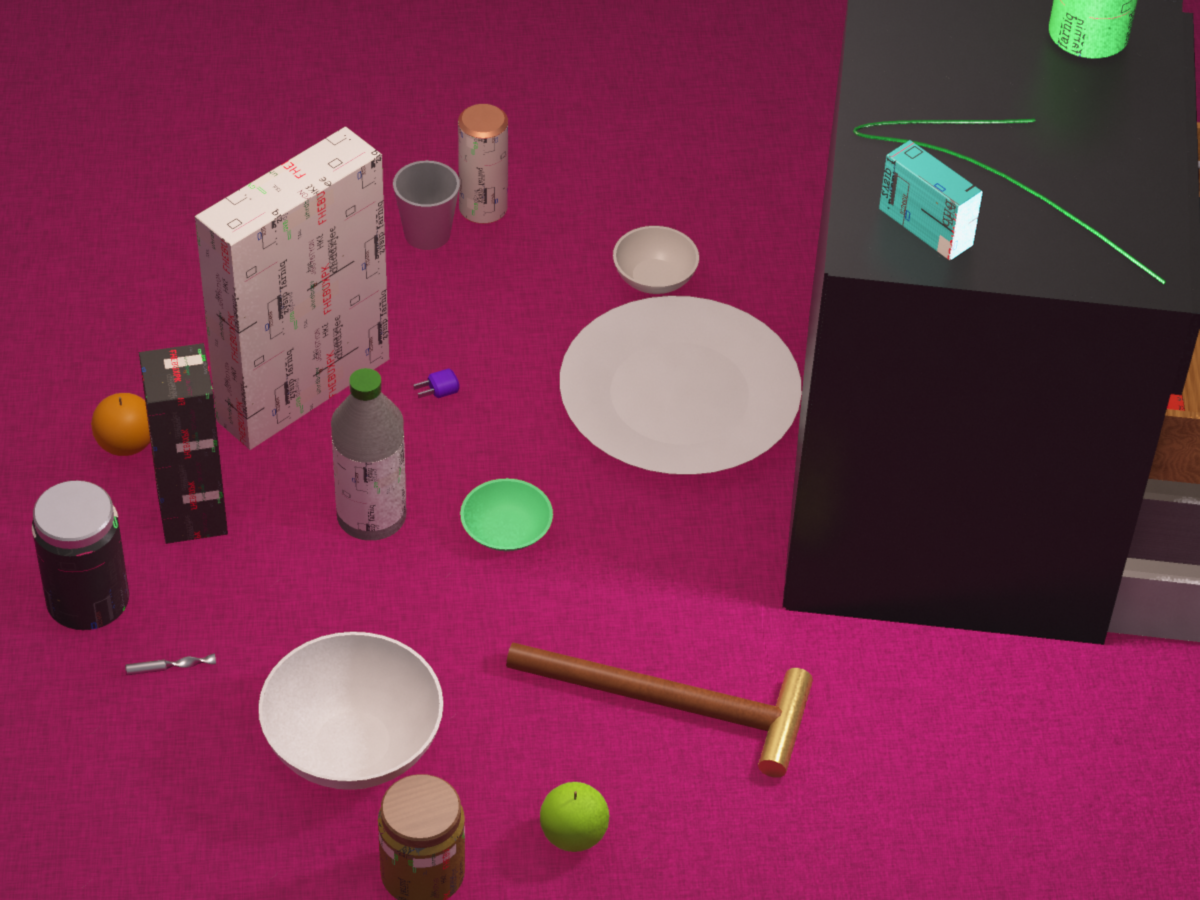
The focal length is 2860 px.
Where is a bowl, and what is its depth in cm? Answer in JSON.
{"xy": [506, 514], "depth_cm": 284.3}
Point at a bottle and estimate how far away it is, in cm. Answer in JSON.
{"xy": [369, 460], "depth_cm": 273.1}
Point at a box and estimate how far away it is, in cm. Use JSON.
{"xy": [184, 442], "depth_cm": 270.6}
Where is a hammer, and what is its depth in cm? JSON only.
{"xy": [684, 697], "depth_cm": 267.7}
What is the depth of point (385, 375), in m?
2.97
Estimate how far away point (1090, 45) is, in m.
2.61
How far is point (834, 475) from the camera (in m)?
2.62
